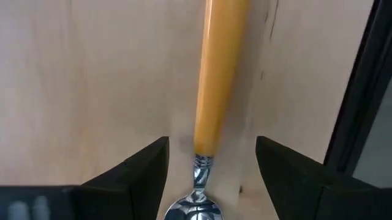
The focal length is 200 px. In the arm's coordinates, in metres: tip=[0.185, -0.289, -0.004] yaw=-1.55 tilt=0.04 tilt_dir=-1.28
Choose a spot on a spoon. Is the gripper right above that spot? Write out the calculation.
Spoon: at (214, 104)
Where the gripper would land: (214, 139)
Error right in the image ≈ 0.000 m
Error up in the image ≈ 0.021 m
Image right, in the arm's axes = (cos(yaw), sin(yaw)) = (cos(-1.55), sin(-1.55)) = (0.021, -1.000)
Image up, in the arm's axes = (-sin(yaw), cos(yaw)) = (1.000, 0.021)
Move = error right * image right + error up * image up = 0.000 * (0.021, -1.000) + 0.021 * (1.000, 0.021) = (0.021, 0.000) m
New position = tip + move = (0.185, -0.289) + (0.021, 0.000) = (0.206, -0.289) m
Distance to move = sqrt(0.021^2 + 0.000^2) = 0.021 m
Lined up (within 0.02 m)? 0.021 >= 0.02, so no
